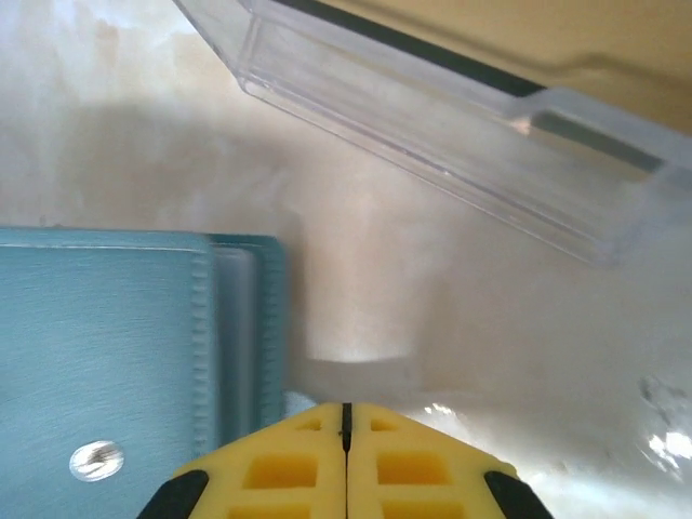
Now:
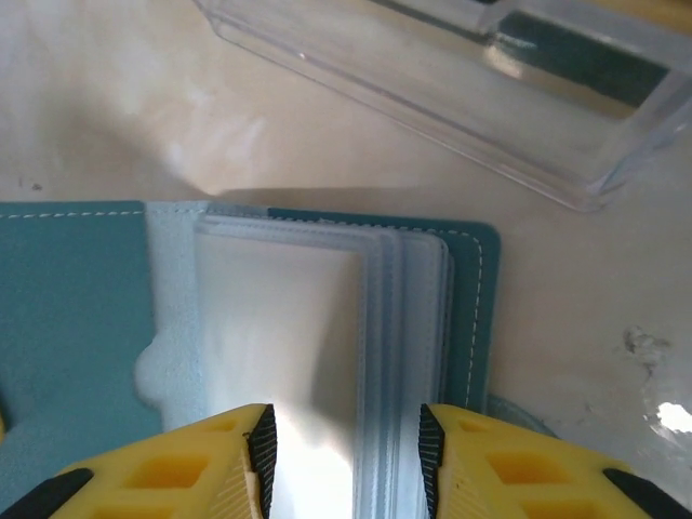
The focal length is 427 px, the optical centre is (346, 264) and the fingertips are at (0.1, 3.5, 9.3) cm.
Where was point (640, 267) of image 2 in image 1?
[655, 320]
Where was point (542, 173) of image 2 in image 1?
[558, 231]
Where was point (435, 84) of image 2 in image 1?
[455, 146]
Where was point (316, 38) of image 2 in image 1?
[340, 99]
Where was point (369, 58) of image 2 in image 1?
[393, 122]
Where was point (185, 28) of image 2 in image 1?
[211, 82]
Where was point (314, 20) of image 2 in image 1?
[338, 81]
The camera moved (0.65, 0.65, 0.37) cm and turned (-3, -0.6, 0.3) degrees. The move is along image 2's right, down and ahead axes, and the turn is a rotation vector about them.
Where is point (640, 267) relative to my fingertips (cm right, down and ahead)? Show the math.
In image 1: (655, 320)
Lens distortion: small
Corrected for the turn = (655, 320) rotated by (3, 0.6, -0.3) degrees = (660, 296)
Parallax in y = 296 - 267 = 29 px
Pixels from centre = 296 - 264 = 32 px
Depth = (focal length * move down - pixels from centre * move ahead) / parallax = (427 * 0.65 - 32 * 0.37) / 29 = (277.55 - 11.84) / 29 = 265.71 / 29 = 9.2 cm
Right of the camera = (x - centre x) * depth / focal length = (640 - 346) * 9.2 / 427 = 6.3 cm
Down from the camera = (y - centre y) * depth / focal length = (267 - 264) * 9.2 / 427 = 0.1 cm
From the fingertips = (right, down, depth) - fingertips = (6.3, 0.1, 9.2) - (0.1, 3.5, 9.3) = (6.2, -3.4, -0.1) cm
If I closed now, would that point be between the fingertips? no
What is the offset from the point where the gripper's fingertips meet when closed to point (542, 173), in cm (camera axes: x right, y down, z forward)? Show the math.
In image 1: (558, 231)
Lens distortion: small
Corrected for the turn = (558, 231) rotated by (3, 0.6, -0.3) degrees = (565, 207)
Parallax in y = 207 - 173 = 34 px
Pixels from centre = 207 - 264 = -57 px
Depth = (focal length * move down - pixels from centre * move ahead) / parallax = (427 * 0.65 - (-57) * 0.37) / 34 = (277.55 - (-21.09)) / 34 = 298.64 / 34 = 8.8 cm
Right of the camera = (x - centre x) * depth / focal length = (542 - 346) * 8.8 / 427 = 4.0 cm
Down from the camera = (y - centre y) * depth / focal length = (173 - 264) * 8.8 / 427 = -1.9 cm
From the fingertips = (right, down, depth) - fingertips = (4.0, -1.9, 8.8) - (0.1, 3.5, 9.3) = (3.9, -5.4, -0.5) cm
If I closed now, would that point be between the fingertips? no
